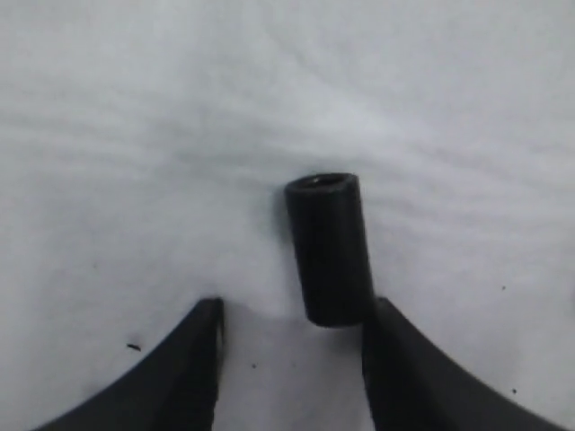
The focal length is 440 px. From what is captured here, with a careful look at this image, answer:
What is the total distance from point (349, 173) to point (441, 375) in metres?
0.052

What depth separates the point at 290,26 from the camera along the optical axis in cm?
10.6

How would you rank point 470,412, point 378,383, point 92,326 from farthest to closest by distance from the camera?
point 92,326 > point 378,383 > point 470,412

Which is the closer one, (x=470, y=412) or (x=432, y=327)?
(x=470, y=412)

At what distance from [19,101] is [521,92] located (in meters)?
0.126

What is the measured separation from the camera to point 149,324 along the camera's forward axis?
12.8 centimetres

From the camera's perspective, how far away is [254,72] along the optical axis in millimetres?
109

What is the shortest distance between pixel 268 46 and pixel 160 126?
0.110ft

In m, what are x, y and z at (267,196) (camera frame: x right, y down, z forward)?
(-0.007, 0.000, 0.118)

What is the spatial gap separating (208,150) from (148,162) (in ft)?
0.052

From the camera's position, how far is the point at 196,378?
0.092m

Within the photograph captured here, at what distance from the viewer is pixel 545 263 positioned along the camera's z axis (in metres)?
0.128

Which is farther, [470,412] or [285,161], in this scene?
[285,161]

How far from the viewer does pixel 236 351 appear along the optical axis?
0.132 m

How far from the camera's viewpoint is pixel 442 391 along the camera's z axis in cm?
7.2

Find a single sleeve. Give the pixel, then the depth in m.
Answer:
(331, 248), 0.104 m

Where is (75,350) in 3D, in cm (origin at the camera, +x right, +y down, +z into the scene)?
(-6.4, 4.5, 12.9)

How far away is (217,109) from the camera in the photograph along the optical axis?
0.366 ft
